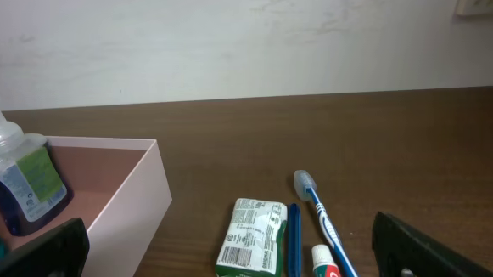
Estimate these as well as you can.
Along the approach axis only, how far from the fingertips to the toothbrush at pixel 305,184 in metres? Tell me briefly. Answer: 0.199 metres forward.
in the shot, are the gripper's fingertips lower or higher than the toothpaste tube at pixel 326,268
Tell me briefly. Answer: The gripper's fingertips are higher in the shot.
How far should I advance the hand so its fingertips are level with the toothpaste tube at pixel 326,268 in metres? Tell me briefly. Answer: Something like 0.090 metres.
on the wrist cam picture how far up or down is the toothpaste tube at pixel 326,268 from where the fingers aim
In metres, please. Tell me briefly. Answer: Target offset 0.128 metres down.
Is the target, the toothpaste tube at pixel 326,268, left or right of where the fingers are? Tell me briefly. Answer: Right, no doubt.
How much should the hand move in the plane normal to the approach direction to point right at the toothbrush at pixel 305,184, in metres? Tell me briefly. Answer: It's 0.100 metres right and 0.121 metres down.
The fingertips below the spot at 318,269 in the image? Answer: No.
